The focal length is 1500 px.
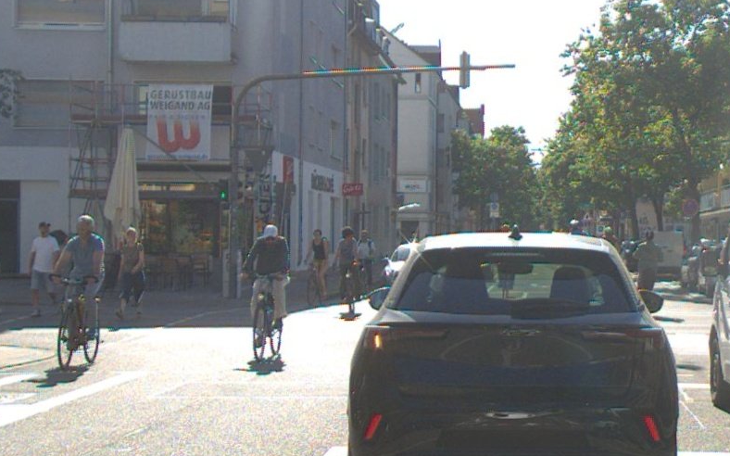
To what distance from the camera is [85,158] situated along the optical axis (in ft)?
151

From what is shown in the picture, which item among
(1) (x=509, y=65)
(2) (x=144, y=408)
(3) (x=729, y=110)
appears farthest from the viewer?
(3) (x=729, y=110)

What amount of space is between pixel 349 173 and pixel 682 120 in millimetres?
16979

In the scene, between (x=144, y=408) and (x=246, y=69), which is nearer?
(x=144, y=408)

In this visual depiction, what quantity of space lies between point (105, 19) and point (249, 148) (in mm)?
9953

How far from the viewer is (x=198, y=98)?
142 ft

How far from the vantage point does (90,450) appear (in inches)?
437

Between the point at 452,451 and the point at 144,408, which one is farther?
the point at 144,408

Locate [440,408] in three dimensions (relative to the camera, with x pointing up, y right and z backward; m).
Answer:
(-0.86, 0.38, -7.49)

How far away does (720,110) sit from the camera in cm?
5040

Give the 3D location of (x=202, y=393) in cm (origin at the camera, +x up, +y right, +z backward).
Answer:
(-158, -161, -1533)

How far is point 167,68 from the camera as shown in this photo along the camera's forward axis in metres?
45.8

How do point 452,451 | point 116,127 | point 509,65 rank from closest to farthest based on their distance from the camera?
point 452,451 → point 509,65 → point 116,127

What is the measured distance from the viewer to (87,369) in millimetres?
18253

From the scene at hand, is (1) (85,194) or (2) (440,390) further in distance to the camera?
(1) (85,194)

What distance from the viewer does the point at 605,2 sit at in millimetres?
54926

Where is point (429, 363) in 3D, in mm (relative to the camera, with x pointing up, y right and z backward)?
(-657, 324, -7597)

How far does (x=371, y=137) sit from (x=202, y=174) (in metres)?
27.2

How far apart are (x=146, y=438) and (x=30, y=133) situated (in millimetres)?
35684

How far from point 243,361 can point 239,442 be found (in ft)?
25.5

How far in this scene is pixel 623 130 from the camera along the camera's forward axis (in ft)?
184

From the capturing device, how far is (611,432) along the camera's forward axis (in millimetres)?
7399

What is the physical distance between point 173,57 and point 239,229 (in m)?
8.13
